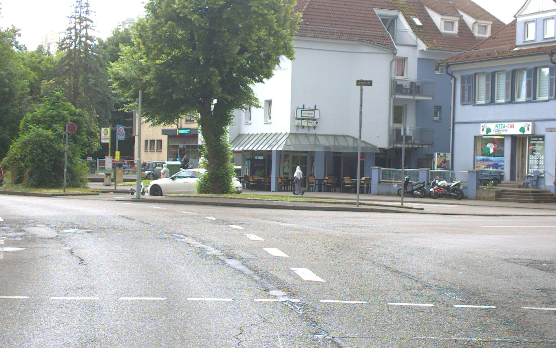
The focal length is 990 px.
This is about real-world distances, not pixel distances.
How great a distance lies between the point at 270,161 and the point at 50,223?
1641 inches

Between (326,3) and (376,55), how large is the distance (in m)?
4.53

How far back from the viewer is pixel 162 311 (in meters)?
9.68

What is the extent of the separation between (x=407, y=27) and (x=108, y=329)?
182 feet

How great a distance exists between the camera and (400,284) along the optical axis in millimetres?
12386

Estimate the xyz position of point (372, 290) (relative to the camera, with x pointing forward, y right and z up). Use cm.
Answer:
(1168, 114, -140)

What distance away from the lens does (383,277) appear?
43.1 feet

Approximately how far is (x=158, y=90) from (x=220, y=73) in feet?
9.61

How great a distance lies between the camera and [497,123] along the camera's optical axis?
51729 mm

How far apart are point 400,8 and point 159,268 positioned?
50.9 meters

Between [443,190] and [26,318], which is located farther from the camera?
[443,190]

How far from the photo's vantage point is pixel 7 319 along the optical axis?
29.6 ft

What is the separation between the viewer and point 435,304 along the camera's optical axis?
35.7ft

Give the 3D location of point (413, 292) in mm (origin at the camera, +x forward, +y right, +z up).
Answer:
(11831, 1640, -1438)

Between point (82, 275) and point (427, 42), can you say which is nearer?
point (82, 275)

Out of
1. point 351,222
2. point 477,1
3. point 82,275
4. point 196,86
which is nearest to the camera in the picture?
point 82,275

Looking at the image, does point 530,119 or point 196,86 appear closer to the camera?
point 196,86

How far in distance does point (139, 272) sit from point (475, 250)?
24.5 ft

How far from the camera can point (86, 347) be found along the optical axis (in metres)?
7.76

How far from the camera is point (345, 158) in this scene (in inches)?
2591

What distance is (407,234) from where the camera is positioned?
72.2ft

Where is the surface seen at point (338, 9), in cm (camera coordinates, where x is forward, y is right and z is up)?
(5934, 373, 956)

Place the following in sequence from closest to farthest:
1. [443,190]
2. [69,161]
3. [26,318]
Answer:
[26,318] → [69,161] → [443,190]
